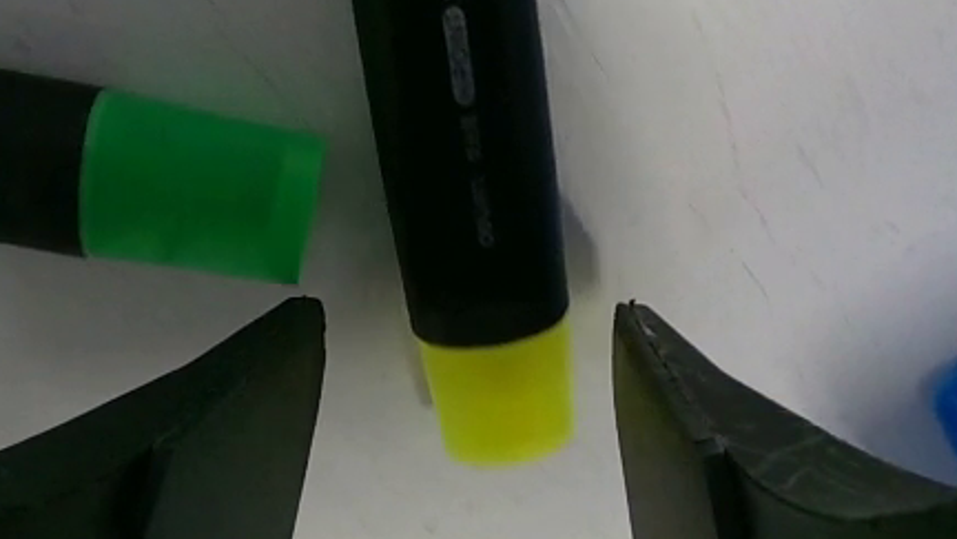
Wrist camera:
[request] left/right distance from the fingertips to the black green-capped marker at (3, 151)
[centimetres]
[reply] 6 left
[request] How far apart are the fingertips and the black yellow-capped marker at (468, 191) in centimetres? Just the number.
[reply] 3
[request] At what distance from the camera does the black green-capped marker at (3, 151) appear in centimetres? Just the number.
[reply] 12
